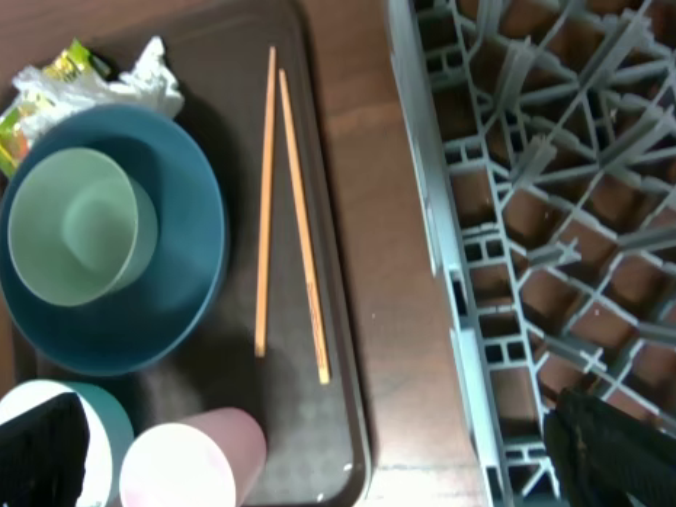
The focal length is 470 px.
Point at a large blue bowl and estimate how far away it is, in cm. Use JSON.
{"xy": [108, 336], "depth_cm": 38.0}
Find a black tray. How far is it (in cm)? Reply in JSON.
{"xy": [212, 376], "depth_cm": 36.7}
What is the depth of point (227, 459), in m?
0.276
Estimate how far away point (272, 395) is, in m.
0.353
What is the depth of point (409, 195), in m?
0.337
